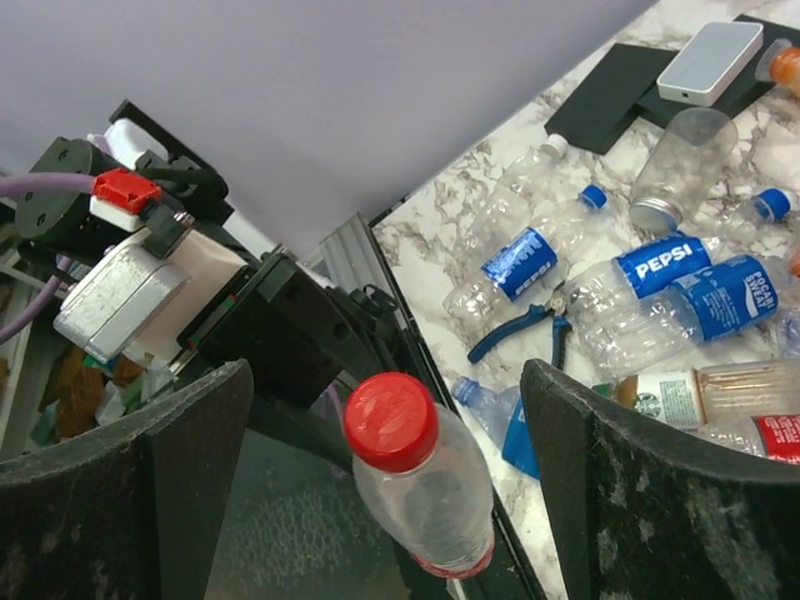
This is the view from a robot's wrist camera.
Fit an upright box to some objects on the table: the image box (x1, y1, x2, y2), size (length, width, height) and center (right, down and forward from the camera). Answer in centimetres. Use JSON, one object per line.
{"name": "clear plastic bottle", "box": [629, 108, 739, 235], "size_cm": [14.2, 5.9, 6.5], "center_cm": [31.3, -13.6, 53.4]}
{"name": "clear plastic bottle", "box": [442, 185, 606, 332], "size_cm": [22.8, 7.0, 5.8], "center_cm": [15.6, -5.2, 60.5]}

